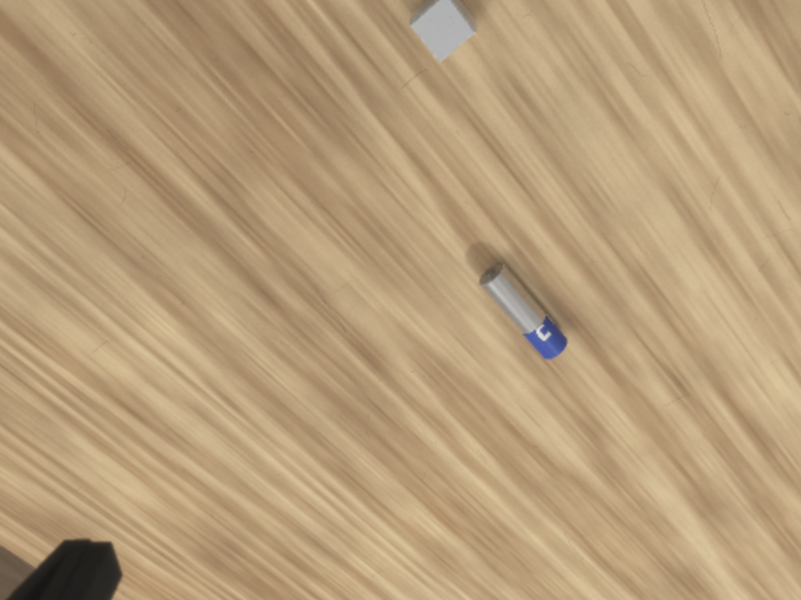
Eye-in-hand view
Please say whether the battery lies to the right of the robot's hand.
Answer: yep
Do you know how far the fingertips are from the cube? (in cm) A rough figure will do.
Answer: approximately 27 cm
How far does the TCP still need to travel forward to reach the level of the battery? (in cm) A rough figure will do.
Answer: approximately 28 cm
